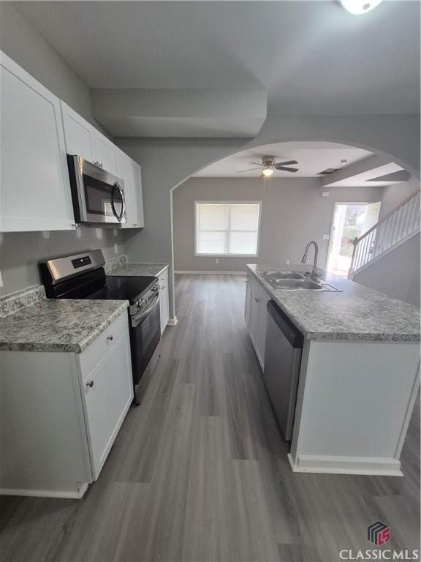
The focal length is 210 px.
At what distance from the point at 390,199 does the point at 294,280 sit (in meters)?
5.65

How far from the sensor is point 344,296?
1.65 meters

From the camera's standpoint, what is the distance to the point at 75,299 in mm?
1520

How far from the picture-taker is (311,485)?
126 cm

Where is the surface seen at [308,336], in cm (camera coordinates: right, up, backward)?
(51, -29, -112)

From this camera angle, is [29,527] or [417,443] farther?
[417,443]

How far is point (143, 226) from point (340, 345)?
104 inches

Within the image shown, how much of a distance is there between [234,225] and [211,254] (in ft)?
3.55

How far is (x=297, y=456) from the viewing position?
1.32 meters

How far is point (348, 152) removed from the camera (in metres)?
3.92

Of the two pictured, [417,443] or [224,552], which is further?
[417,443]

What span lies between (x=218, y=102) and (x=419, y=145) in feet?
8.16

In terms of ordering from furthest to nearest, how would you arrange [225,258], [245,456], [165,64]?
[225,258] → [165,64] → [245,456]

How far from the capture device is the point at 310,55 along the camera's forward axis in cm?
173

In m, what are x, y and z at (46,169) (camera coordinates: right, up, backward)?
(-0.93, 0.63, -1.22)

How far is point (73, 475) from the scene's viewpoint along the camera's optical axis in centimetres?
115

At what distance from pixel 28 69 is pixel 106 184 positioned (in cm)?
79

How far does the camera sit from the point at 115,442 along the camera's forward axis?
1.50 m

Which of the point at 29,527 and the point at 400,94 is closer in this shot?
the point at 29,527

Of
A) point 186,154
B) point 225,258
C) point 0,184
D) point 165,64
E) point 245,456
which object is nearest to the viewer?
point 0,184

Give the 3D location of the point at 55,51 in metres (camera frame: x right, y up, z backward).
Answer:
(-1.21, 1.79, -1.68)

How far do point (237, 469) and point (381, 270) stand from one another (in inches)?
170

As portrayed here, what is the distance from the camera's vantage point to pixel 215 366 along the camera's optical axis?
90.9 inches
